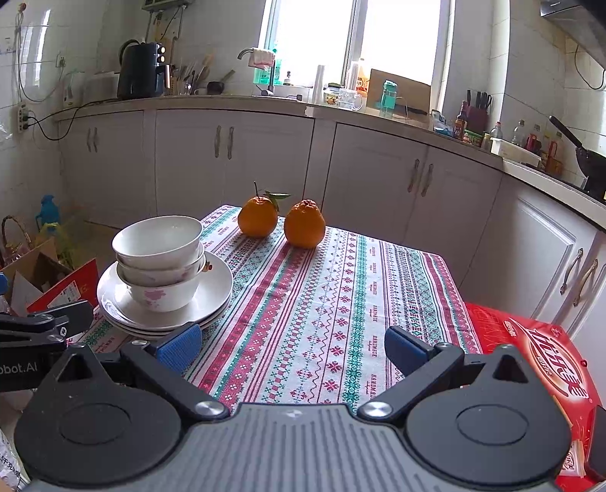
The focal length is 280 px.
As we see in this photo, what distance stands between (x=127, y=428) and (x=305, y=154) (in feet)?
3.810

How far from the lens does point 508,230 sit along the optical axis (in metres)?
0.918

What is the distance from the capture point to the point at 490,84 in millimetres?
1167

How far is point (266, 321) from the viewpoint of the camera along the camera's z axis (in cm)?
36.6

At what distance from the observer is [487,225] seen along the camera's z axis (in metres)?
1.099

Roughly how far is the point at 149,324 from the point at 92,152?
1522 mm

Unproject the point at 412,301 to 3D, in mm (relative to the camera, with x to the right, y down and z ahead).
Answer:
(191, 95, 463)

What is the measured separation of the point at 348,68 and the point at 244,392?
1.685 metres

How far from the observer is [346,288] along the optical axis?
1.537 feet

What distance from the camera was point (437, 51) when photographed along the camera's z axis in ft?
4.147

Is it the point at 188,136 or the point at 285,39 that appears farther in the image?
the point at 285,39

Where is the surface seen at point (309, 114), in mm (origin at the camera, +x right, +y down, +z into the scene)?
(28, -516, 1029)

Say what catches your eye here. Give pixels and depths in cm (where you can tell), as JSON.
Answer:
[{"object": "plates", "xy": [216, 289], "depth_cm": 35.6}, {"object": "red box", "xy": [532, 361]}]

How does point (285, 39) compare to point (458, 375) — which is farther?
point (285, 39)

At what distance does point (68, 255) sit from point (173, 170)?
64.7 cm

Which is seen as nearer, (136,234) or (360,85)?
(136,234)

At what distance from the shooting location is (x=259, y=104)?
3.400 ft

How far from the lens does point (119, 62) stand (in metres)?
1.319
